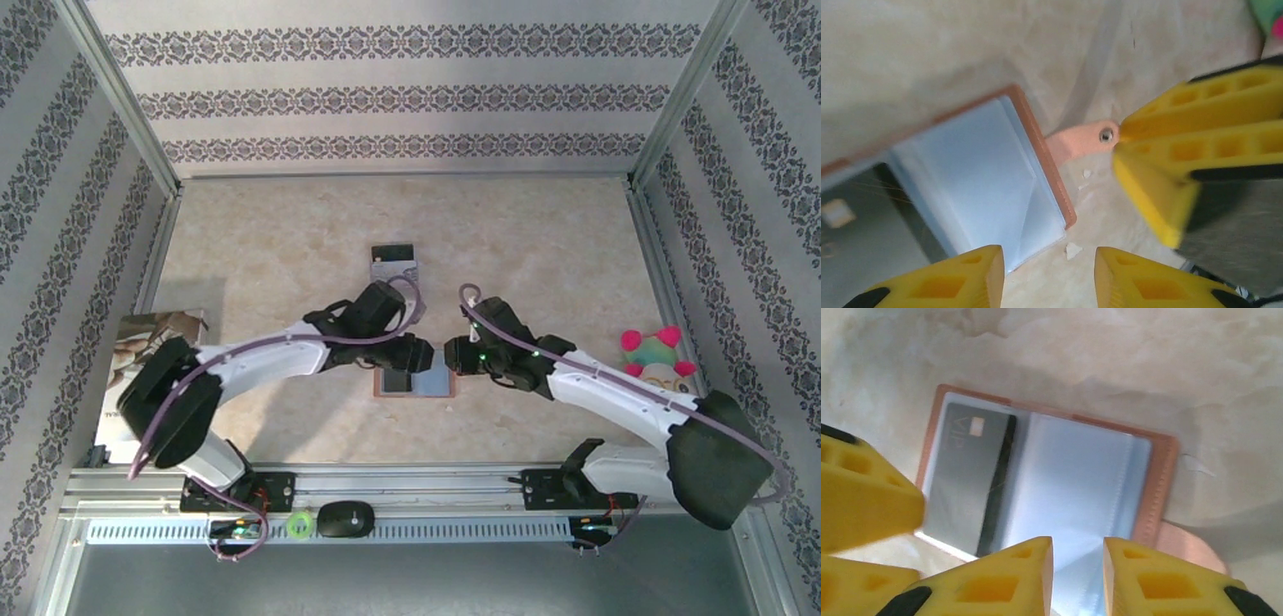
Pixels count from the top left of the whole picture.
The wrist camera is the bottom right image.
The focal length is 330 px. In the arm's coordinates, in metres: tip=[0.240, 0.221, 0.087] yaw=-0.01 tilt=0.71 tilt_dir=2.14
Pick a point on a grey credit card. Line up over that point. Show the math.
Grey credit card: pixel (968, 472)
Going straight down, the gripper lands at: (1142, 519)
Gap right in the picture ≈ -0.103 m
Gap up in the picture ≈ 0.024 m
Picture right, in the arm's axes = (cos(yaw), sin(yaw)) = (cos(-0.01), sin(-0.01)) = (1.000, -0.010)
Picture up, in the arm's axes = (-sin(yaw), cos(yaw)) = (0.010, 1.000)
Move = gap right · picture right + gap up · picture up = -0.103 · (1.000, -0.010) + 0.024 · (0.010, 1.000) = (-0.103, 0.025) m
Goal = tip + move = (0.240, 0.221) + (-0.103, 0.025) = (0.137, 0.246) m
Length of the move = √((-0.103)² + 0.025²) = 0.106 m
Already lined up (within 0.02 m)? 0.106 ≥ 0.02, so no
